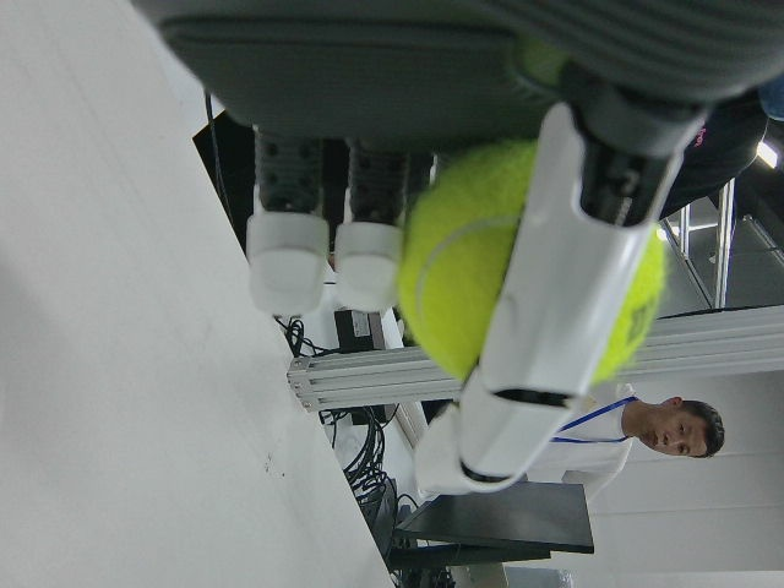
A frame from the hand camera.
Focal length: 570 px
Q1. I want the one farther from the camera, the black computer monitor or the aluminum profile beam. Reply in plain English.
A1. Checking the black computer monitor against the aluminum profile beam, the farther from the camera turns out to be the black computer monitor.

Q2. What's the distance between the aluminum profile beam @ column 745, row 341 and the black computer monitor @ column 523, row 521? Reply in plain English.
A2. The straight-line distance between the aluminum profile beam @ column 745, row 341 and the black computer monitor @ column 523, row 521 is 0.626 m.

